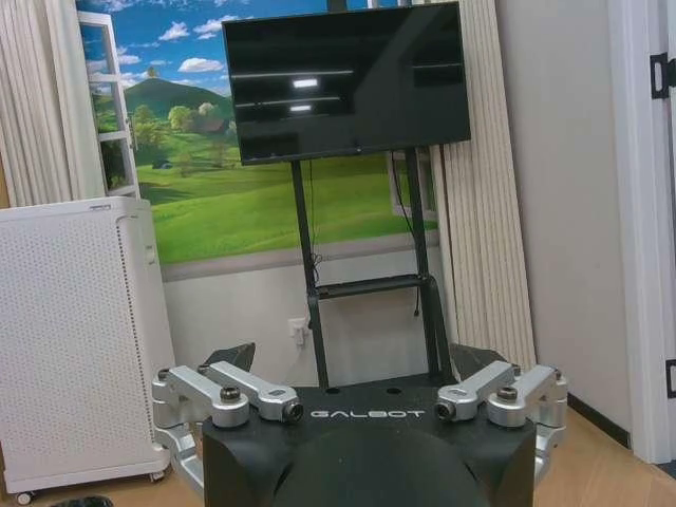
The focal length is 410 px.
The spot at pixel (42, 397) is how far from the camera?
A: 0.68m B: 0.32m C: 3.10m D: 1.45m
D
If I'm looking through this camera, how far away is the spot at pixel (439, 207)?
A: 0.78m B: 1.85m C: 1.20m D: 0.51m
B
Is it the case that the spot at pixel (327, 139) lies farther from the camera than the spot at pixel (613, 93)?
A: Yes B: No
A
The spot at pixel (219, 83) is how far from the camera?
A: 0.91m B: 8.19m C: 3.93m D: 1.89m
D
